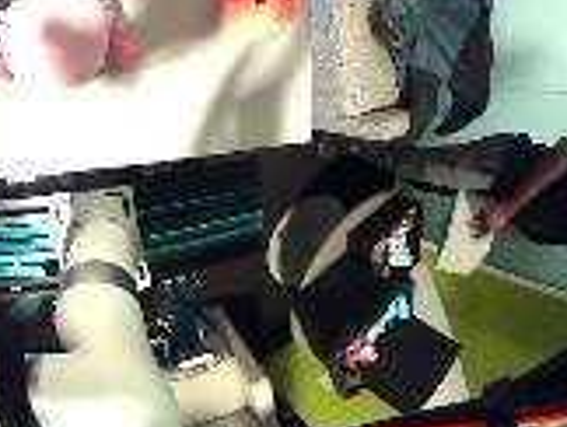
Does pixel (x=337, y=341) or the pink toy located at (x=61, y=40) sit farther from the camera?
Farther: pixel (x=337, y=341)

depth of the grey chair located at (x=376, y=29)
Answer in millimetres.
It's roughly 846 millimetres from the lens.

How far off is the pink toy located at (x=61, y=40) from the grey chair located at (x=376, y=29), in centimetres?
Straight line: 107.8 centimetres.

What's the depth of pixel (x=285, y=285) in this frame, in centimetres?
174.0 centimetres from the camera.

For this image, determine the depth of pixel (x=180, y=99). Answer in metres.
It's about 0.325 metres away.

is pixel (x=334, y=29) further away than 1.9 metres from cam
no

